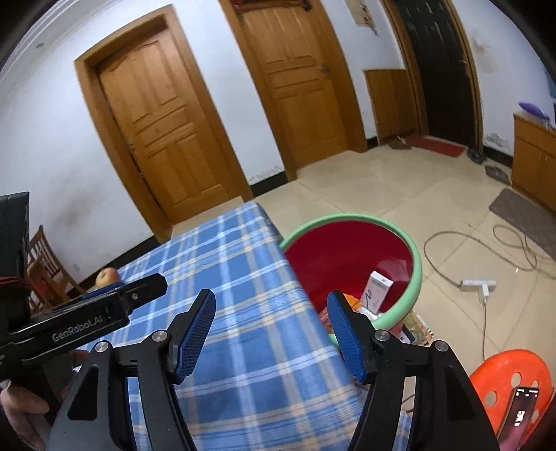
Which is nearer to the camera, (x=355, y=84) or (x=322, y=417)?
(x=322, y=417)

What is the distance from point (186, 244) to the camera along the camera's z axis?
1.524ft

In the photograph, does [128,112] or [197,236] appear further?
[128,112]

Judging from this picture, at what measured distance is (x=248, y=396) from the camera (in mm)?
169

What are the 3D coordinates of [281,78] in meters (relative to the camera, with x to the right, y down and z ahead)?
(0.080, -1.489, 1.616)

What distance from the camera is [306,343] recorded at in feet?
0.661

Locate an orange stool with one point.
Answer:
(493, 378)

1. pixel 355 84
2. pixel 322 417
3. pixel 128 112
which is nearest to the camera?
pixel 322 417

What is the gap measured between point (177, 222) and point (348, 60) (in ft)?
7.920

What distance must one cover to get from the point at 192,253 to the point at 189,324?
1.209 ft

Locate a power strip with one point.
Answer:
(478, 284)

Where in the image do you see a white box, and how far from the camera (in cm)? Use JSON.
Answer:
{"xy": [377, 291], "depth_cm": 39.8}

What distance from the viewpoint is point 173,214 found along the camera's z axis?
201.2cm

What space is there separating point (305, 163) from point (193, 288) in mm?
2040

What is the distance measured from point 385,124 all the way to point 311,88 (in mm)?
914

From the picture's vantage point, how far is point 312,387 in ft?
0.528

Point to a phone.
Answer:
[523,406]

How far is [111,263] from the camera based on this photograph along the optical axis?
1.739 m

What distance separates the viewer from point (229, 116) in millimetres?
1499

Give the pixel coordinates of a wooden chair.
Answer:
(42, 264)

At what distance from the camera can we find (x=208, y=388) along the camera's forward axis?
18.5cm

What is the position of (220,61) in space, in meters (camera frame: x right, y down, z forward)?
(-0.417, -1.387, 1.232)
